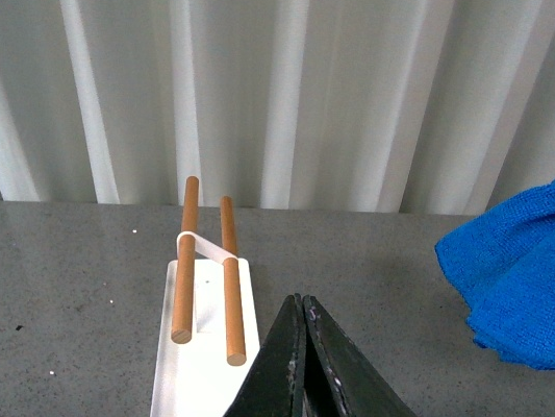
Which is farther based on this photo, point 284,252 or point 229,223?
point 284,252

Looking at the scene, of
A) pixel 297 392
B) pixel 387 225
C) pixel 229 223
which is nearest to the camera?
pixel 297 392

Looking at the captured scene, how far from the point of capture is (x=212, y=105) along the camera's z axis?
0.622 meters

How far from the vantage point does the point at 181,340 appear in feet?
0.931

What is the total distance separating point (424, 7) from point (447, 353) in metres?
0.440

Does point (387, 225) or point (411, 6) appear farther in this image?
point (387, 225)

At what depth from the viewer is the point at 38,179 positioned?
2.200ft

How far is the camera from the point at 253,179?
0.727m

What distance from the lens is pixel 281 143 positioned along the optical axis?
26.05 inches

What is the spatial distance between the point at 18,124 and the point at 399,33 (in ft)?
1.895

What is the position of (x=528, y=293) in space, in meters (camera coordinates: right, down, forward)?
(0.149, 0.050, 0.250)

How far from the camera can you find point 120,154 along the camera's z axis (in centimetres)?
65.1

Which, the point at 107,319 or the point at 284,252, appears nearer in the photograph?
the point at 107,319

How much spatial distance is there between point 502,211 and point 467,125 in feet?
1.405

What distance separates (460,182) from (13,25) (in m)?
0.729

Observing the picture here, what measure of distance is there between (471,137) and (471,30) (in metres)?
0.158

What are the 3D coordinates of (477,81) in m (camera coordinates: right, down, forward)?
(0.302, -0.191, 0.647)

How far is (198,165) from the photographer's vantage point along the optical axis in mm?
664

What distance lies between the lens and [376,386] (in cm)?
6.9

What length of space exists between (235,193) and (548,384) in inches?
19.96

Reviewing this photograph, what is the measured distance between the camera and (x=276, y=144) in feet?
2.182

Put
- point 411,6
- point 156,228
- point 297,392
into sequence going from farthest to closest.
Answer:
point 156,228 > point 411,6 > point 297,392

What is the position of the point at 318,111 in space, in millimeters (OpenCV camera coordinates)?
(62, -150, 650)
